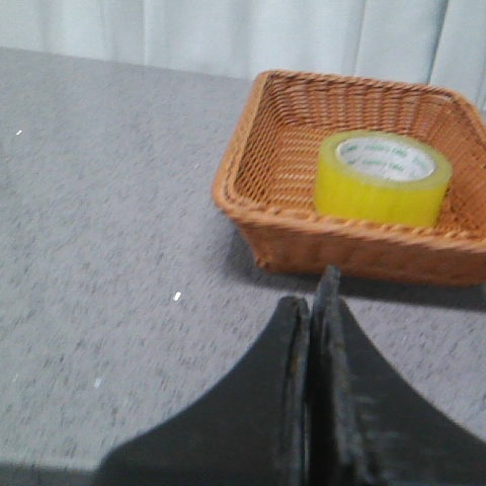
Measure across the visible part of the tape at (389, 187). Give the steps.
Physical span ~ 10.3 cm
Edge pixels: (318, 169), (447, 184)
Span in pixels = sqrt((447 - 318)**2 + (184 - 169)**2) = 130 px
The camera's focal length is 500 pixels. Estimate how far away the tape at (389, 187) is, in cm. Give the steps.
Depth = focal length * physical span / span in pixels = 500 * 10.3 / 130 = 39.6 cm
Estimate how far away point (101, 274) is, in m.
0.34
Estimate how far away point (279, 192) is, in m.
0.45
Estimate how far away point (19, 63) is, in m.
0.70
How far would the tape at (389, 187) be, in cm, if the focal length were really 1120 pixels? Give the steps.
Depth = focal length * physical span / span in pixels = 1120 * 10.3 / 130 = 88.7 cm
